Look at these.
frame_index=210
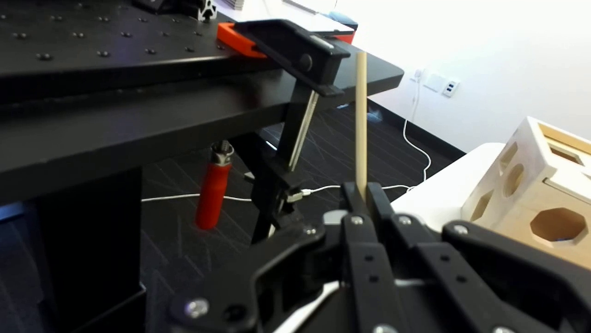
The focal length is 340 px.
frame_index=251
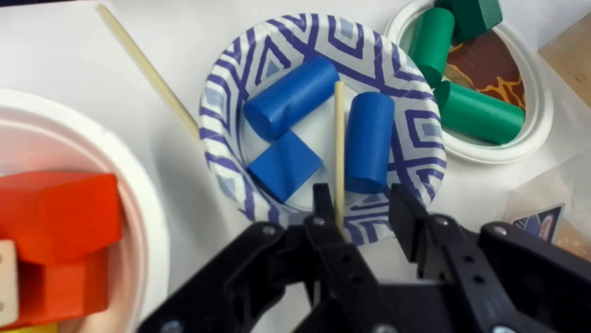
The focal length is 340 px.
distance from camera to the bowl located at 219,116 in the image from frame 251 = 0.2 m
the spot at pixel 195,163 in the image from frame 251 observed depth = 0.2 m
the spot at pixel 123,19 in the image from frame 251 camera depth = 0.2 m
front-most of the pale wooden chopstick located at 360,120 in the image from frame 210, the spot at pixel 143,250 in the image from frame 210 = the pale wooden chopstick located at 360,120 in the image from frame 210
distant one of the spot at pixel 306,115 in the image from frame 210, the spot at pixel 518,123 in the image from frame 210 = the spot at pixel 518,123 in the image from frame 210
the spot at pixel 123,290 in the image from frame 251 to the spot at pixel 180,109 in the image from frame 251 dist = 0.1 m
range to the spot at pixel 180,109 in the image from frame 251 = 0.2 m
